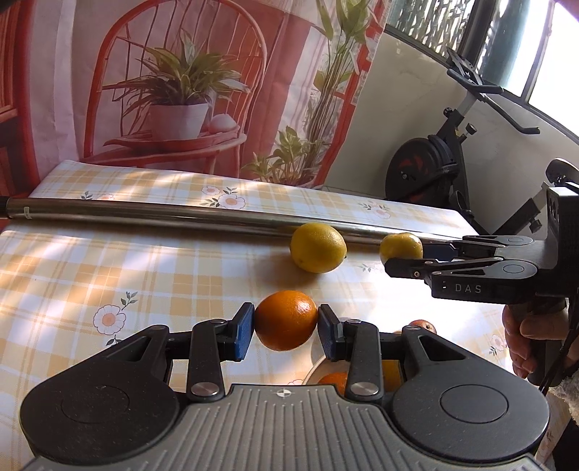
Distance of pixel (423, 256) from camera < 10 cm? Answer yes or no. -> No
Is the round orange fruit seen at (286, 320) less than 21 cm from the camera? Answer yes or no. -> Yes
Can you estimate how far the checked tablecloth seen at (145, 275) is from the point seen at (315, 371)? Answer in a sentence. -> My estimate is 18.0 cm.
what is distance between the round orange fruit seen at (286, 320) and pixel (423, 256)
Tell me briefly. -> Approximately 20.3 cm.
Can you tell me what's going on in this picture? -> A black gripper holds an orange fruit above a table with a checked, flowered cloth, while another black gripper at the right holds a yellowish fruit.
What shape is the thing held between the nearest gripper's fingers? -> Round, like a ball
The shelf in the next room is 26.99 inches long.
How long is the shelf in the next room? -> 26.99 inches
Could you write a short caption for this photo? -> Two black grippers handle fruit over a flowery checked tablecloth.
